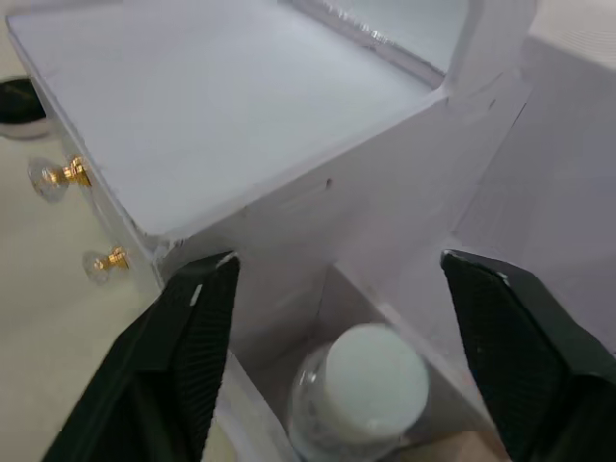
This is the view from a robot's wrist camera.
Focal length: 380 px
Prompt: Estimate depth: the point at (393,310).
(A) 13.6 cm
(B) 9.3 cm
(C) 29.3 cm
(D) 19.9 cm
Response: A

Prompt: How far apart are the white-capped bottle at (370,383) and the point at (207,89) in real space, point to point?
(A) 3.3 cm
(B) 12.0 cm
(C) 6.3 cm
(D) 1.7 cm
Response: B

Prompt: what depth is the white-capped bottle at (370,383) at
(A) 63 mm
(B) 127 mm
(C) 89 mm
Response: C

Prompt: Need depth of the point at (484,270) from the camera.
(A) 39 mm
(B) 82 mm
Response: B

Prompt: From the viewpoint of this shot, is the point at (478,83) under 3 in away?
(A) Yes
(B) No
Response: B

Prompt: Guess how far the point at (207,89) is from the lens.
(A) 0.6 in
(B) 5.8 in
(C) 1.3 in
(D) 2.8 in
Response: B

